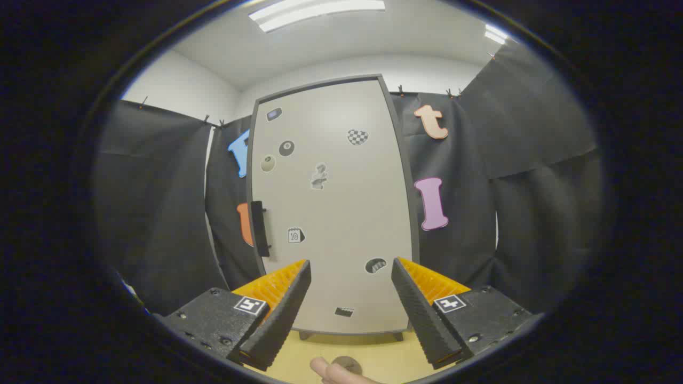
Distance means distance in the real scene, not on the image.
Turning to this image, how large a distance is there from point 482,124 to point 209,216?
1.910m

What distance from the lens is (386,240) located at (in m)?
0.332

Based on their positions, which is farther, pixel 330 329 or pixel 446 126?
pixel 446 126

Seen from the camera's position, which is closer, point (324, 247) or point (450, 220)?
point (324, 247)

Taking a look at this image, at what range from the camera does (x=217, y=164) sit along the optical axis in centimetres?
108.3

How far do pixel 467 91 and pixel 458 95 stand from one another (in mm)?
121

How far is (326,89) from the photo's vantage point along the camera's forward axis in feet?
1.250

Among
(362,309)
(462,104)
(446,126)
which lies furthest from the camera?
(446,126)

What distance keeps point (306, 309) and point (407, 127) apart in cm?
118.8

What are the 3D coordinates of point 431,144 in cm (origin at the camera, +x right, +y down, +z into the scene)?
(54.9, -39.8, 97.7)

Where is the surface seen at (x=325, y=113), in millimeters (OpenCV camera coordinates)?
(-49, -236, 373)

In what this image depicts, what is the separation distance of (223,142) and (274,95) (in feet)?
3.533

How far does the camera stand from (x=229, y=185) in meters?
1.081

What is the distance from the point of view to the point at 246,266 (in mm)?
1022

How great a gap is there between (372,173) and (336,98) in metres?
0.247

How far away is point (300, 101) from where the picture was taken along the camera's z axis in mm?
390

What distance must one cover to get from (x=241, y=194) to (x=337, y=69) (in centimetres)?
185.0

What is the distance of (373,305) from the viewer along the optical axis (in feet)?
1.074

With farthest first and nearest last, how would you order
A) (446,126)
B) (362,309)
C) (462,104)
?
(446,126) → (462,104) → (362,309)

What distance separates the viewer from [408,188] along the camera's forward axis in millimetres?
331

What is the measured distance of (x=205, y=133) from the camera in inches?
38.27

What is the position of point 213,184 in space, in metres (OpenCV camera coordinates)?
(-1.012, -0.124, 1.056)
